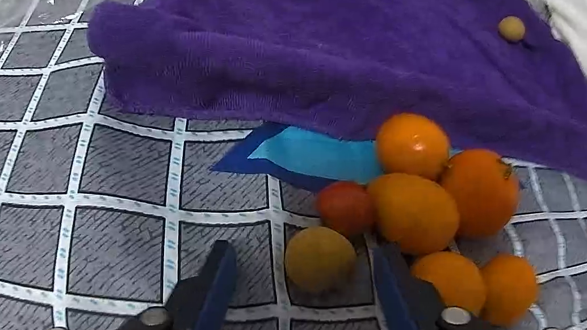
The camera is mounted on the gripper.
In reality, the red tomato at (346, 207) is 0.8 inches wide.
In reality, the yellowish fruit at (320, 259) is 1.0 inches wide.
Looking at the blue sheet at (310, 152) and the yellowish fruit at (320, 259), the one further back is the blue sheet.
Comparing how far the red tomato at (346, 207) and the purple towel at (367, 50) are from the camera, the nearer is the red tomato.
The 3D distance between the small olive-brown fruit at (512, 29) and the yellowish fruit at (320, 259) comes to 11.8 inches.
